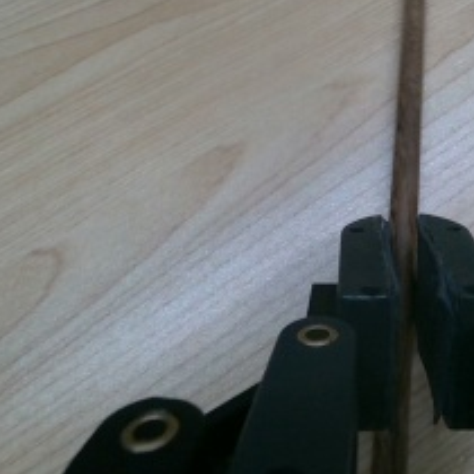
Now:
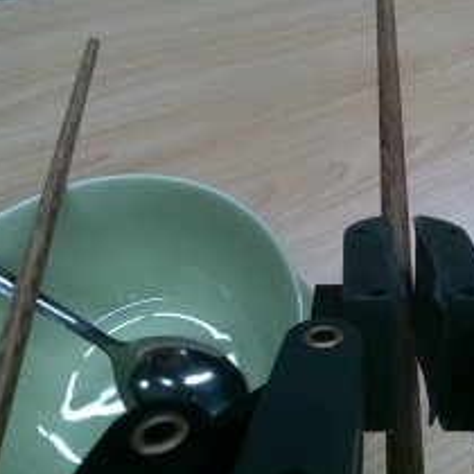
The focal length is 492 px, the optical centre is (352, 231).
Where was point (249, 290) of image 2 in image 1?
out of view
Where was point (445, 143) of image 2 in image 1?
[303, 147]
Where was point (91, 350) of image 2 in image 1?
out of view
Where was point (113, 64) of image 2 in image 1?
out of view
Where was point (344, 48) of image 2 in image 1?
out of view
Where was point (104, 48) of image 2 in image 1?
out of view
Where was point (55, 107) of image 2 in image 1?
out of view
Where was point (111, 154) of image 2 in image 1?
out of view
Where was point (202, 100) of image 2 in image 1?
out of view
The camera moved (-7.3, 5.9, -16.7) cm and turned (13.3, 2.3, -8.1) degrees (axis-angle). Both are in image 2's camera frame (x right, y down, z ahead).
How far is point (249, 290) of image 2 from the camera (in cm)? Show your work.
Same point in image 1: out of view, so can't triangulate
Depth by eye ~ 18.6 cm
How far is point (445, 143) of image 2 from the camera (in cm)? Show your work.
Same point in image 1: (303, 147)
Lens distortion: small
Corrected for the turn = (303, 147) rotated by (-13.3, -2.3, 8.1) degrees = (288, 254)
Parallax in x = 288 - 445 = -157 px
Pixels from centre = 288 - 352 = -64 px
Depth = (focal length * move right - pixels from centre * move ahead) / parallax = (492 * (-7.3) - (-64) * (-16.7)) / (-157) = (-3591.6 - 1068.8) / (-157) = -4660.4 / (-157) = 29.7 cm
